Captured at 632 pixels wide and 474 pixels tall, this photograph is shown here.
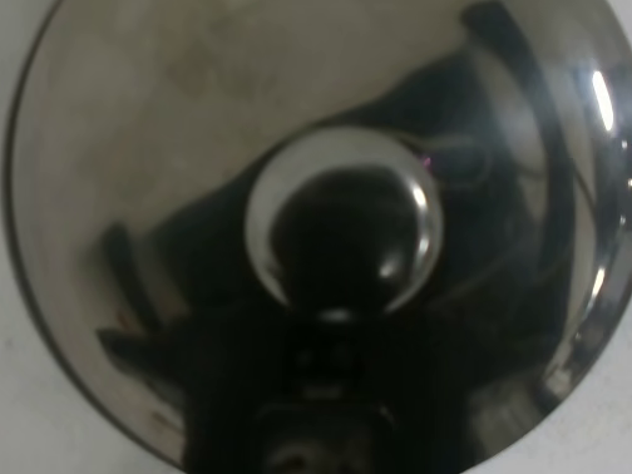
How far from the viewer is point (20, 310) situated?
7.35 inches

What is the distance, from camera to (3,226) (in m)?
0.185

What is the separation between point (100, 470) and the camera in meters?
0.190

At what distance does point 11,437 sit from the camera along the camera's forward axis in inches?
7.45

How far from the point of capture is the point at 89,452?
19.0 centimetres

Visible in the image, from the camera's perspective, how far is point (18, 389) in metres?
0.188
